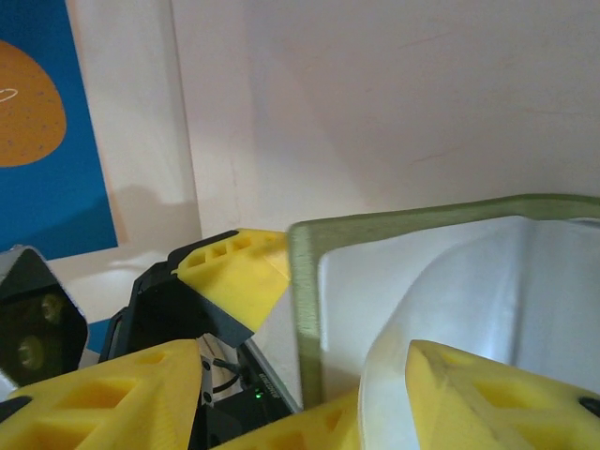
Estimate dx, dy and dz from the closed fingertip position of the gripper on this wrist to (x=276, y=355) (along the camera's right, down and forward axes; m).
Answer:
(-0.025, 0.104, 0.295)

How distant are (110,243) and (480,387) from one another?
2.021 ft

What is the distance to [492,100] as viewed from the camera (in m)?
0.12

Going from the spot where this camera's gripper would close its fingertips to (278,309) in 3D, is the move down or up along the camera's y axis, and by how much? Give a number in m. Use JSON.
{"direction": "down", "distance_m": 0.048}

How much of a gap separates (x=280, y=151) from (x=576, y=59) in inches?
7.96

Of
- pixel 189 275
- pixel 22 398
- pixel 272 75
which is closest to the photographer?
pixel 22 398

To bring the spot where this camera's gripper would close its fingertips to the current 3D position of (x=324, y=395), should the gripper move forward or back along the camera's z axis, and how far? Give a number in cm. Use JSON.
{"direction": "forward", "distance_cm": 2.6}

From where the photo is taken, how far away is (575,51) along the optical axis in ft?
0.33

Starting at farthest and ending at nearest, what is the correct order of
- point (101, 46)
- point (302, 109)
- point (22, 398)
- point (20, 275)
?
1. point (101, 46)
2. point (302, 109)
3. point (20, 275)
4. point (22, 398)

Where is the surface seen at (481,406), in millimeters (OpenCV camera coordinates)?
(31, 31, 62)

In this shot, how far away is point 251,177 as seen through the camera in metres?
0.35

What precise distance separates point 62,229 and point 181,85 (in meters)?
0.28

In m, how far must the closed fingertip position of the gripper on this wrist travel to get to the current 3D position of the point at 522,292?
0.08

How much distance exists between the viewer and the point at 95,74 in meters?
0.52

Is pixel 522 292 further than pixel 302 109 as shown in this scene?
No

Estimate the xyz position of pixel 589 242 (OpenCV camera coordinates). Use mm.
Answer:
(85, 5, 106)

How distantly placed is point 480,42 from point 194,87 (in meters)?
0.42

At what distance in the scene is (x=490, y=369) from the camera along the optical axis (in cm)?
7.4

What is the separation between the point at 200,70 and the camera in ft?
1.44

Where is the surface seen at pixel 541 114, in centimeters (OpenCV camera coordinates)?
(7.4, -3.4, 11.2)

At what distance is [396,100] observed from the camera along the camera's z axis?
0.16 metres

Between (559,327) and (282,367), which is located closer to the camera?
(559,327)

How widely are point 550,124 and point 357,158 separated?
0.10m

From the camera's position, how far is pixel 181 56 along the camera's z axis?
0.52 m

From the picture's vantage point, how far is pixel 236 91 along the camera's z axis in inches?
13.43

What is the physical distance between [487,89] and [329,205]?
121 millimetres

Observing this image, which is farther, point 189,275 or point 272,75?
point 272,75
